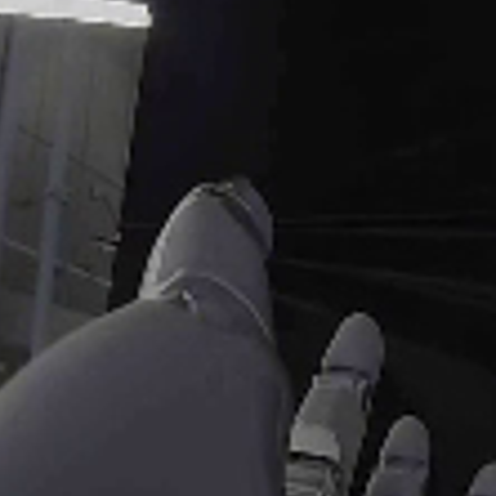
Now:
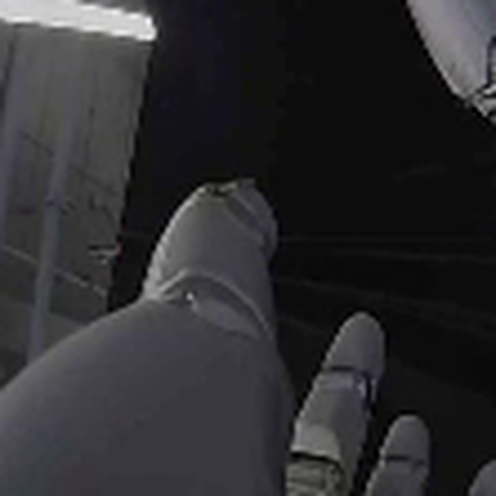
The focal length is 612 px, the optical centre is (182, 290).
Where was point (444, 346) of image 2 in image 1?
[447, 320]
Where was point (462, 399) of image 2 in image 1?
[466, 373]
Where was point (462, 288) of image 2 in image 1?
[463, 262]
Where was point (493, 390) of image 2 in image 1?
out of view
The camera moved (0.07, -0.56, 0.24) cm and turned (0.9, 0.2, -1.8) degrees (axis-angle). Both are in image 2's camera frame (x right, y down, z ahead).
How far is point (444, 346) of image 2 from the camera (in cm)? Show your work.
Match in image 1: (447, 320)
Lens distortion: too large to triangulate
Depth ≈ 97.7 cm
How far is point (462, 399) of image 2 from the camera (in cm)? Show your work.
Match in image 1: (466, 373)
Lens distortion: too large to triangulate
Depth ≈ 90.1 cm
